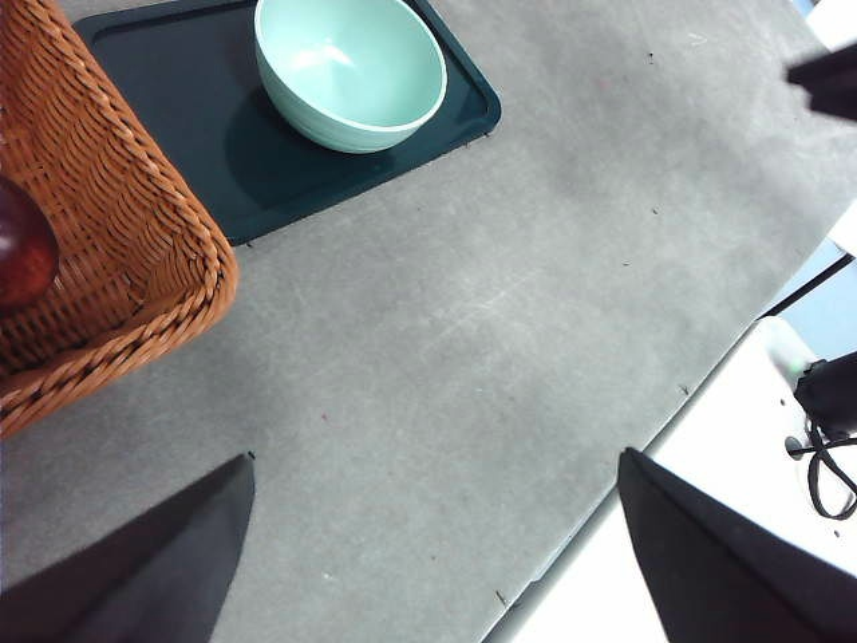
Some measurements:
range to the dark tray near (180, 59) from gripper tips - 36.1 cm
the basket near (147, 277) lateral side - Left
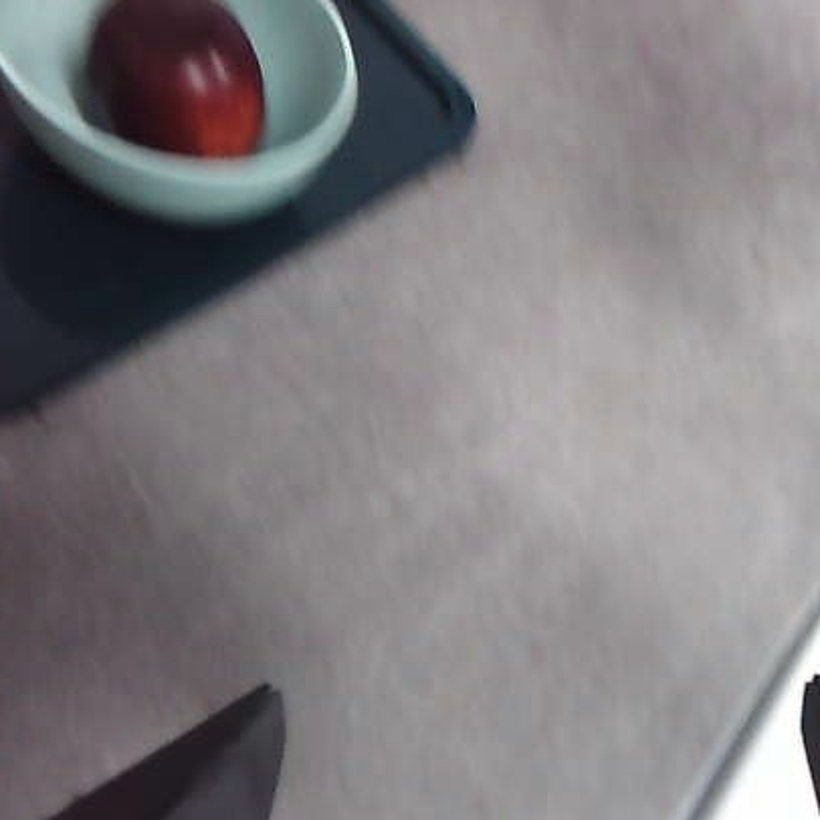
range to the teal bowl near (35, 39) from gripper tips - 33.0 cm
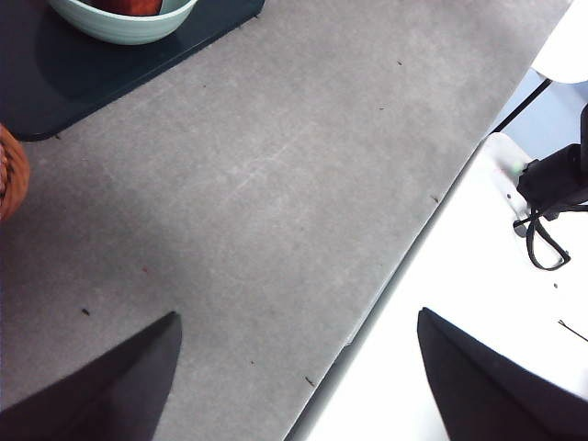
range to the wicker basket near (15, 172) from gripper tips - 18.0 cm
